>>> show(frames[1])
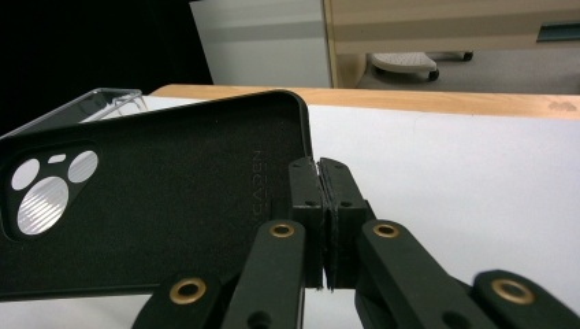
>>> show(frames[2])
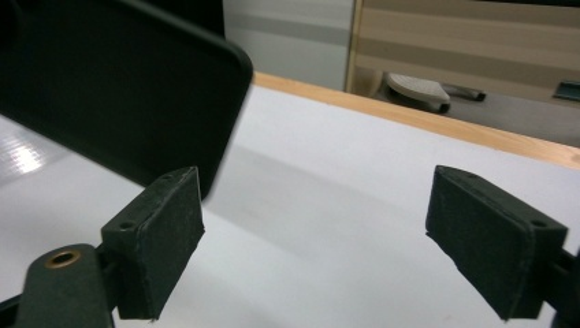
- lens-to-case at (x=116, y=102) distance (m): 0.13
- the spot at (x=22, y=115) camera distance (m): 0.14
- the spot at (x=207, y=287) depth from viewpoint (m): 0.19
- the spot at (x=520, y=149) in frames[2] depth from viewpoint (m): 0.35
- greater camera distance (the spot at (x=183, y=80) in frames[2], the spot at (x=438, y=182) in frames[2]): spot at (x=183, y=80) in frames[2]
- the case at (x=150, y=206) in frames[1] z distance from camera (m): 0.11
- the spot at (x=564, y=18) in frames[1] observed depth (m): 1.01
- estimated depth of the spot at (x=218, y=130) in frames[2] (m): 0.13
